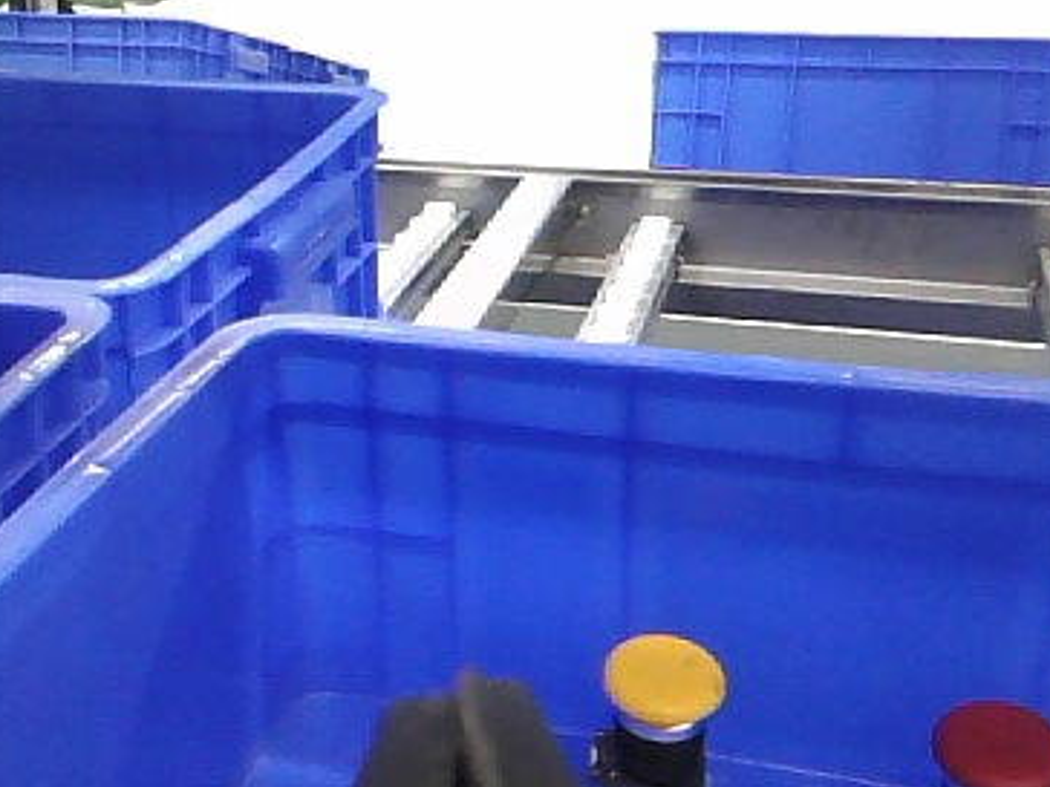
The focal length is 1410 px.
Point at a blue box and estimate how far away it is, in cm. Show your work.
Location: (745, 102)
Endpoints: (876, 173), (880, 38)
Size in pixels = sqrt((880 - 876)^2 + (173 - 38)^2) = 135 px
Actual size: about 10.9 cm
Distance from the camera = focal length * actual size / size in pixels = 1410 * 10.9 / 135 = 113.8 cm
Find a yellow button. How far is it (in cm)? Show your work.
Location: (667, 684)
Endpoints: (607, 681), (725, 681)
Size in pixels = 725 - 607 = 118 px
Actual size: about 3.6 cm
Distance from the camera = focal length * actual size / size in pixels = 1410 * 3.6 / 118 = 43.0 cm
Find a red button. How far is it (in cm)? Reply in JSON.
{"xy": [1002, 750], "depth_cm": 40.3}
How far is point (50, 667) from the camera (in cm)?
37.0
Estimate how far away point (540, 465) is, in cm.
47.5
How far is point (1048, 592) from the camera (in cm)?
44.2
